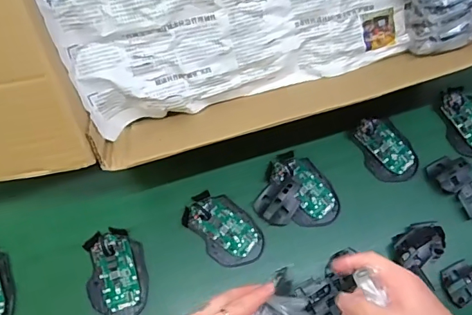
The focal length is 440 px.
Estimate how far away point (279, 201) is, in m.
0.596
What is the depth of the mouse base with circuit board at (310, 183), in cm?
61.3
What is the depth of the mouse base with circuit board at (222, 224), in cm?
59.1
